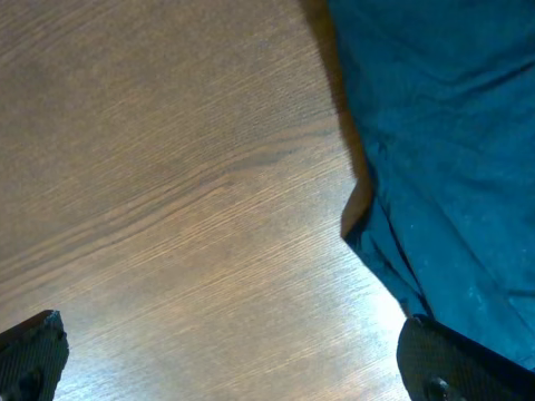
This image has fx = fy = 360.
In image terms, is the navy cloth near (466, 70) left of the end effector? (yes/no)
no
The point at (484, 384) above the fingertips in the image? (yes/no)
no
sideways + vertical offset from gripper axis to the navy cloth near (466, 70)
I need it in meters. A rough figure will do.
0.17 to the right, 0.05 up
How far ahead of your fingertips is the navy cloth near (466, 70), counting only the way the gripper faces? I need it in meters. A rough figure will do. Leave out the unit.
0.21
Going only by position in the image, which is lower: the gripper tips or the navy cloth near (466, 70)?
the gripper tips
